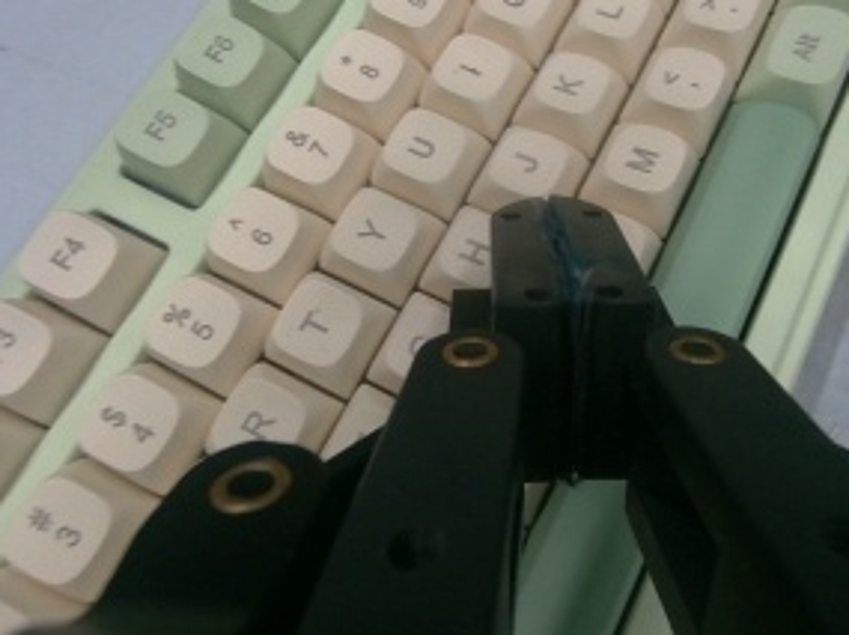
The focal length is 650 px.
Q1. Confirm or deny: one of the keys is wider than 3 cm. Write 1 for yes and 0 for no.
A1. 0

